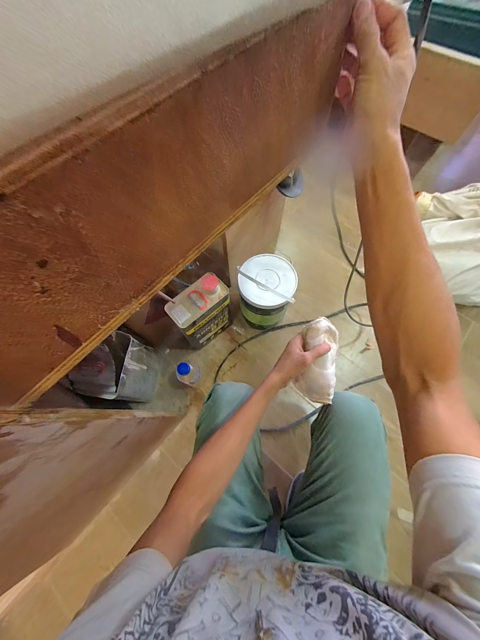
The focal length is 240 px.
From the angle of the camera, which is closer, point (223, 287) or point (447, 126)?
point (223, 287)

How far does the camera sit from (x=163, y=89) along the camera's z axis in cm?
14.9

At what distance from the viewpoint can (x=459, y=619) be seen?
5.80 inches

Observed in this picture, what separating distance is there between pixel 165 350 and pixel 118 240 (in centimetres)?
69.3

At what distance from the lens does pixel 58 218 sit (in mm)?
146

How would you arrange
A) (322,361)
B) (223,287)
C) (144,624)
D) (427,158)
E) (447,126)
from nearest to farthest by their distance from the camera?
(144,624) < (322,361) < (223,287) < (447,126) < (427,158)

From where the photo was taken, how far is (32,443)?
9.17 inches

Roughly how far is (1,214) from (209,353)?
0.73 m

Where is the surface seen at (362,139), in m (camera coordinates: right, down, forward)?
(0.132, -0.193, 0.256)

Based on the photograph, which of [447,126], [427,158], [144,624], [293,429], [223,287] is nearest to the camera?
[144,624]

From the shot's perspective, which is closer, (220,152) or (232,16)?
(232,16)

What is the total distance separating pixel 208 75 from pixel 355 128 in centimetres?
17.9

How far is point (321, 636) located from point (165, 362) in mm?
735

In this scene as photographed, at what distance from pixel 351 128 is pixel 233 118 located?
0.481 feet

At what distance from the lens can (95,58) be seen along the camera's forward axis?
0.10 m

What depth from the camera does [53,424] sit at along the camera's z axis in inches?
9.48

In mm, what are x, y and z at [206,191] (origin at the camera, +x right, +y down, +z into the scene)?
(-32, -123, 230)

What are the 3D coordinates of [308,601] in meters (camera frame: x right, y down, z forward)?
(0.059, 0.243, 0.207)

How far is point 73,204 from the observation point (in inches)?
5.82

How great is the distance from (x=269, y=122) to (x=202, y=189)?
0.329ft

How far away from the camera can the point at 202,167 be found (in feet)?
0.68

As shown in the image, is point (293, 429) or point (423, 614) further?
point (293, 429)

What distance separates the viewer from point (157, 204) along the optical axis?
0.641 ft
